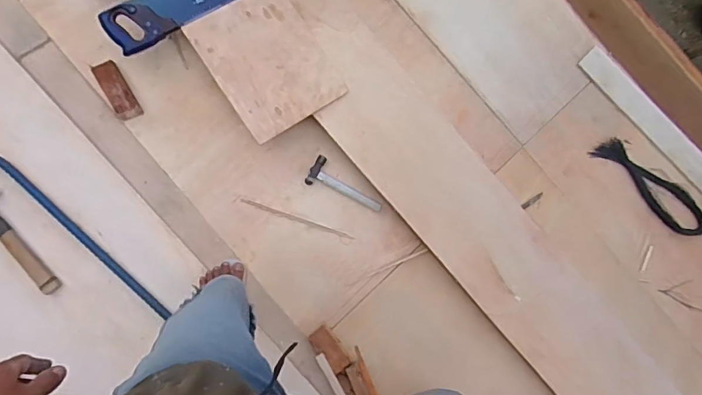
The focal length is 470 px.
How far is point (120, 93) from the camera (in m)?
1.26
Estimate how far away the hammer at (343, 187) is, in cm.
133.9
